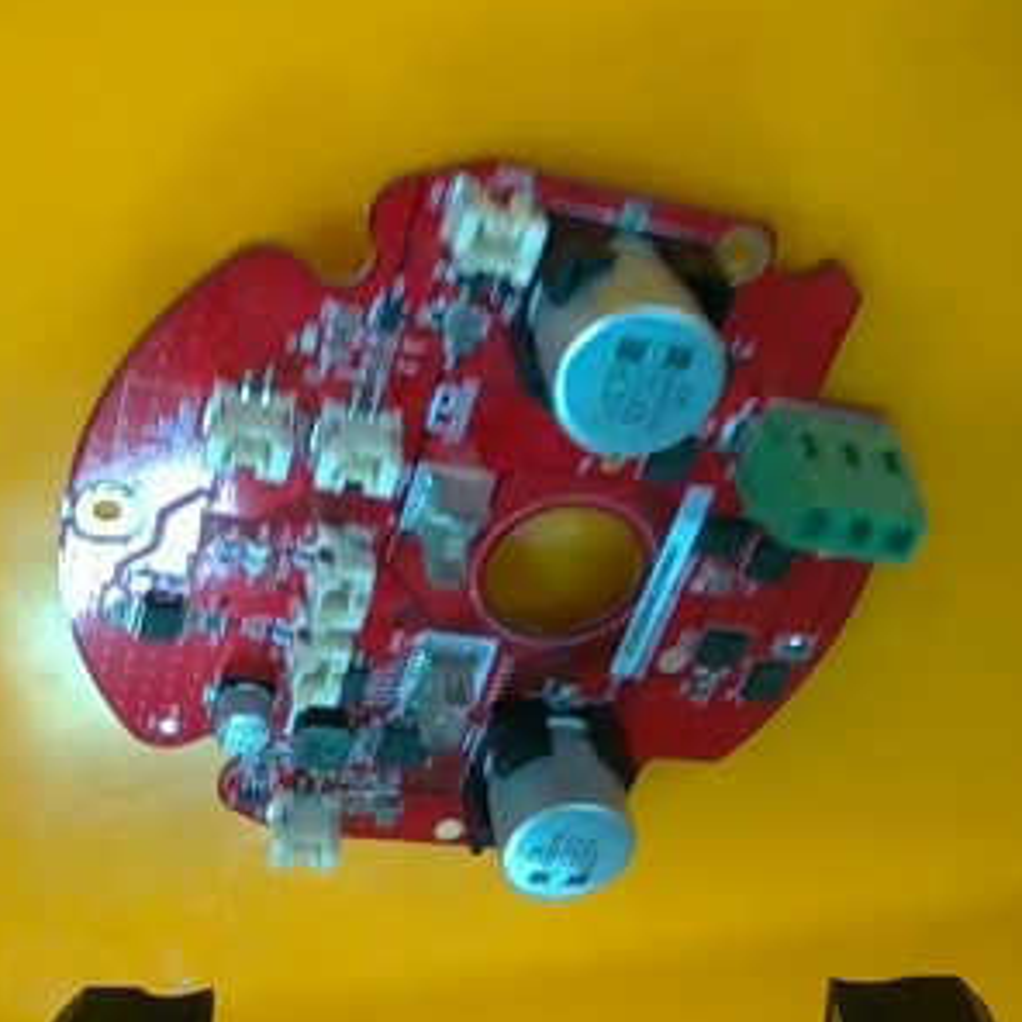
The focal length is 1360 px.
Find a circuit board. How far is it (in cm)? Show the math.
Location: (295, 529)
Edge pixels: (81, 646), (825, 368)
Apparent span = √((825 - 81)² + (646 - 368)²) = 794 px
Physical span ≈ 8.7 cm
Depth = focal length · physical span / apparent span = 1360 · 8.7 / 794 = 14.9 cm
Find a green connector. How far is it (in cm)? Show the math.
Location: (795, 474)
Edge pixels: (736, 470), (918, 492)
Apparent span = √((918 - 736)² + (492 - 470)²) = 183 px
Physical span ≈ 1.9 cm
Depth = focal length · physical span / apparent span = 1360 · 1.9 / 183 = 14.1 cm
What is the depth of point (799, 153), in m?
0.138
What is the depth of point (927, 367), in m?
0.150
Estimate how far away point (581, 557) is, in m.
0.154
